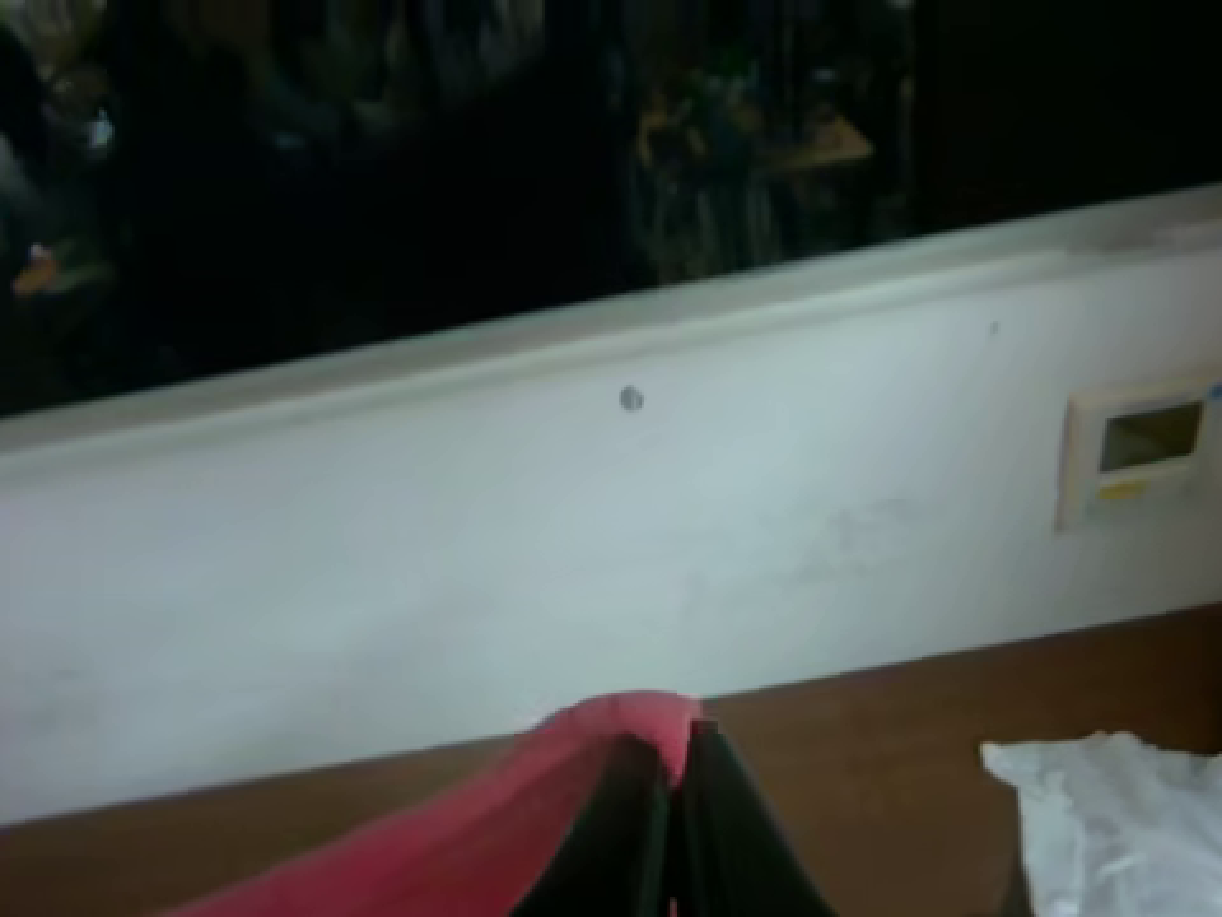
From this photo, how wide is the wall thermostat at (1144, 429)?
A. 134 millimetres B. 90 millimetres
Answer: A.
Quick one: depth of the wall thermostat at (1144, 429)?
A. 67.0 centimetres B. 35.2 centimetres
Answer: A.
